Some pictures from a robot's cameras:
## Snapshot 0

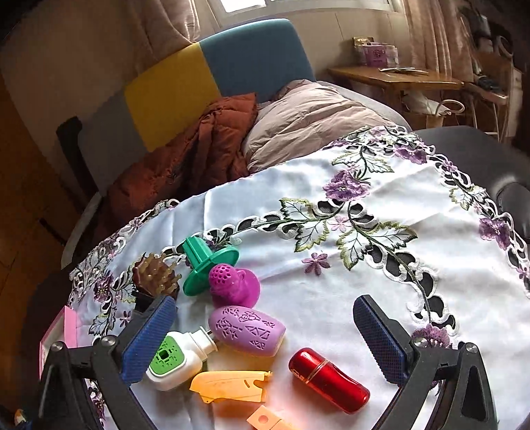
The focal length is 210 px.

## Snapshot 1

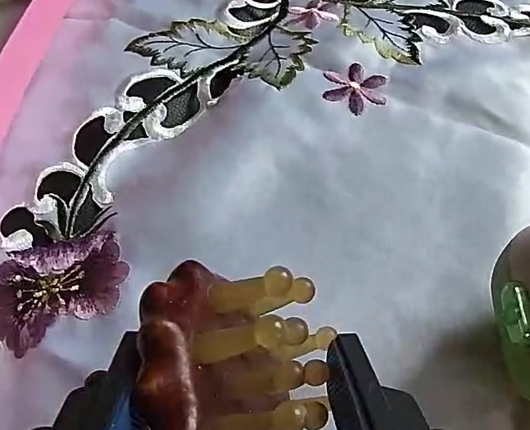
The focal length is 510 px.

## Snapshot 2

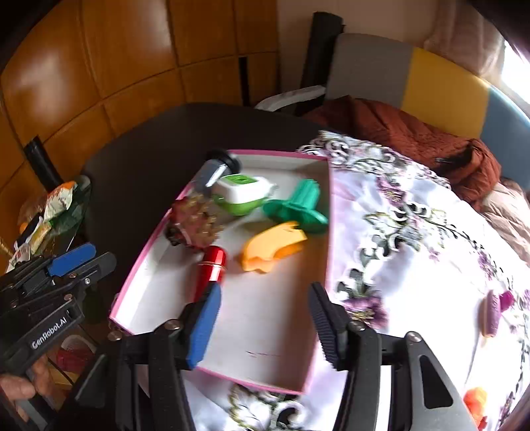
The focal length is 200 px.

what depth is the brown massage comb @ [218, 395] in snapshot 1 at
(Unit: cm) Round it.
10
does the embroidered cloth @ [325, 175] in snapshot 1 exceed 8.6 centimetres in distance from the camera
yes
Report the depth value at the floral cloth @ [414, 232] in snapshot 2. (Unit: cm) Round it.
23
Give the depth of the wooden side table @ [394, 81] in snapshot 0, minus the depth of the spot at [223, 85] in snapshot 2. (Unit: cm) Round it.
-36
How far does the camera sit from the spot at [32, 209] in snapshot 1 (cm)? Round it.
19
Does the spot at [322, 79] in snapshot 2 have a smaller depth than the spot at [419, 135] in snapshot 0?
no
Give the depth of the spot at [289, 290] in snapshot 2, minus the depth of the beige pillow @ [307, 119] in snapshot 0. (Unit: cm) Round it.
-26
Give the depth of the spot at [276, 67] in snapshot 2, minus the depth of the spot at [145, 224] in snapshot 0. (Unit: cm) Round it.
67
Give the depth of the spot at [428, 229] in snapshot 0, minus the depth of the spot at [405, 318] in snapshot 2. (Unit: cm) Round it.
3
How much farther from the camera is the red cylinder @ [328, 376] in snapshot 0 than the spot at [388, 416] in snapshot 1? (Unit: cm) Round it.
3
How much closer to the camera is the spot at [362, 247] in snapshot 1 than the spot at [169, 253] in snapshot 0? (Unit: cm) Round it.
13
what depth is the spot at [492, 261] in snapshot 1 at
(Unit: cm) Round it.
16
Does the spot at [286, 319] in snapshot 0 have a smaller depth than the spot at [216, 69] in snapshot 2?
yes
